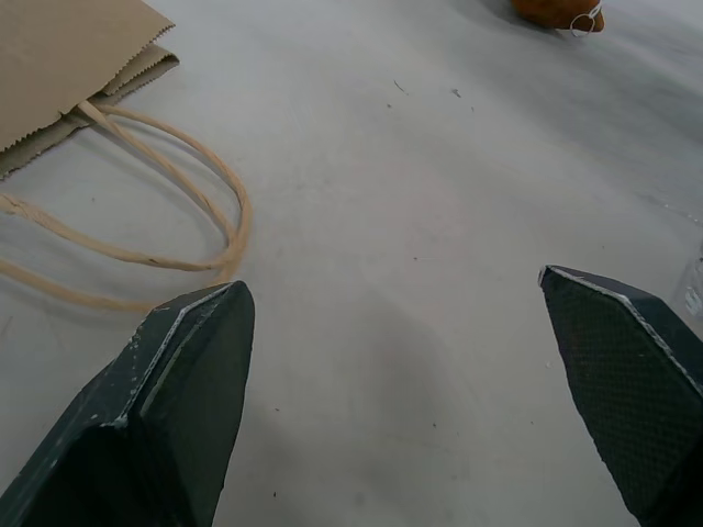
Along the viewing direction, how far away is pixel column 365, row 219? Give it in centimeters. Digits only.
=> 17.2
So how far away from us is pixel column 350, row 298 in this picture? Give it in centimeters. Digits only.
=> 14.9
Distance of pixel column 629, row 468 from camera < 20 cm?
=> yes
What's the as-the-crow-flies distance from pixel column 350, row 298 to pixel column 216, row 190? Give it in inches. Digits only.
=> 2.6
